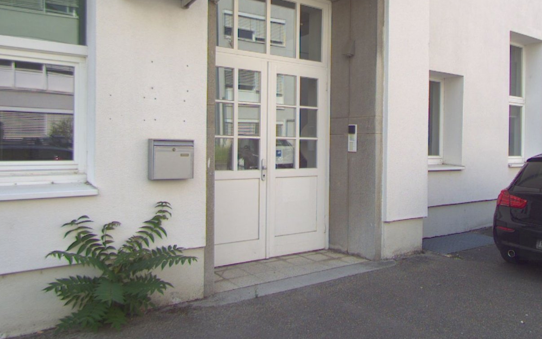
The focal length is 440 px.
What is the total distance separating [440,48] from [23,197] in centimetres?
593

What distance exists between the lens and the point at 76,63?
147 inches

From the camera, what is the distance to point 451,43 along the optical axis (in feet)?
22.5

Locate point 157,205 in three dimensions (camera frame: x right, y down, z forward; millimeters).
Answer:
(-950, 288, 3812)

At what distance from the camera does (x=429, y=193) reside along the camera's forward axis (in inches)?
266

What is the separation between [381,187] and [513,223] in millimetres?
1507

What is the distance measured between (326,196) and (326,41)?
199 cm

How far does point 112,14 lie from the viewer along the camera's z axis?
352 centimetres

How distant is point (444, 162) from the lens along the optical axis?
7.34 m

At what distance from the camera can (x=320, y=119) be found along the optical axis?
587 cm

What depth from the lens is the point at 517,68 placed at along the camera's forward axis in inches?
350

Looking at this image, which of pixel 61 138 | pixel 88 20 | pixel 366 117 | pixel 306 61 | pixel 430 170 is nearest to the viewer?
pixel 88 20

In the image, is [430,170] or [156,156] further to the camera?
[430,170]

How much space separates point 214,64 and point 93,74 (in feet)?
5.49

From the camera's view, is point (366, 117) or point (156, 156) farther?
point (366, 117)

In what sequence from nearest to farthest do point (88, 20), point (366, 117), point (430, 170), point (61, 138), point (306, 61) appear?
point (88, 20) → point (61, 138) → point (366, 117) → point (306, 61) → point (430, 170)

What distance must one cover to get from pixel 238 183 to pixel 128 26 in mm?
2195

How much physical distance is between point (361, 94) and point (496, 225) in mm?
2144

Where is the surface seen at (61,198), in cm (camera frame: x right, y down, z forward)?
(-156, 21, 341)

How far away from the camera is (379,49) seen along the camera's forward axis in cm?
522

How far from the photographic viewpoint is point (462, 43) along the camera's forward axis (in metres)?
7.00

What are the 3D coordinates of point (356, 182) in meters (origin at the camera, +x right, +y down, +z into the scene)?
(1.07, 0.16, 5.49)
